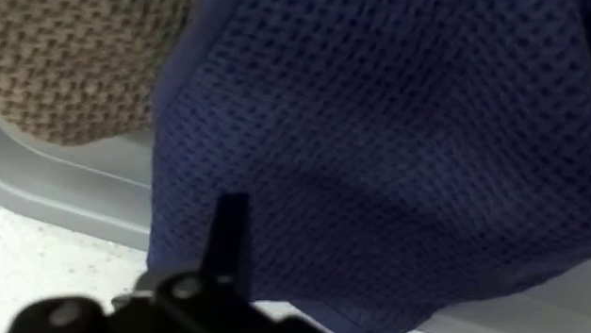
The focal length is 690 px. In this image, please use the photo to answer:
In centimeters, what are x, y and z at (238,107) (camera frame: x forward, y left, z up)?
(18.7, 1.6, 1.6)

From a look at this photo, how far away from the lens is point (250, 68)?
0.177 meters

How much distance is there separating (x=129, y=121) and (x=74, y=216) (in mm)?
65

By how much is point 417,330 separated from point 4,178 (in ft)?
0.566

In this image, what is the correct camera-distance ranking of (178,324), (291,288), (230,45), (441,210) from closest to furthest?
1. (178,324)
2. (230,45)
3. (441,210)
4. (291,288)

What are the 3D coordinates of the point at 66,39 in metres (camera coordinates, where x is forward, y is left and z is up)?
(0.192, 0.064, 0.036)

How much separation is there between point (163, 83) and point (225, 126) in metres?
0.021

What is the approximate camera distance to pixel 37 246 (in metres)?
0.303

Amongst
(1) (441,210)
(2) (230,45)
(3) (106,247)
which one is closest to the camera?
(2) (230,45)

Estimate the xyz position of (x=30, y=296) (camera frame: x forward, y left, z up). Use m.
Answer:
(0.320, 0.121, -0.059)

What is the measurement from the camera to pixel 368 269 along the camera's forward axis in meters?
0.231

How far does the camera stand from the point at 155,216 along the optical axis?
0.740 ft

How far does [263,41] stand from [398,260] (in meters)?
0.093

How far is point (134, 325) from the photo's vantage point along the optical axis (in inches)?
4.41

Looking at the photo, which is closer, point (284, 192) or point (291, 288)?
point (284, 192)

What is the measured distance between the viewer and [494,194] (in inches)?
7.63

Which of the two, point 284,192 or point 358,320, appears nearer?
point 284,192

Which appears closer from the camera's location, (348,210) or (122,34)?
(122,34)

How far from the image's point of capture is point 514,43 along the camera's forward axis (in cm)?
16.6

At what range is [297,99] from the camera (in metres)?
0.184

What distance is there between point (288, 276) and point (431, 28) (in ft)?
0.336

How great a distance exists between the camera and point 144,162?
0.881 ft

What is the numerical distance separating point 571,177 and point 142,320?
0.399 ft
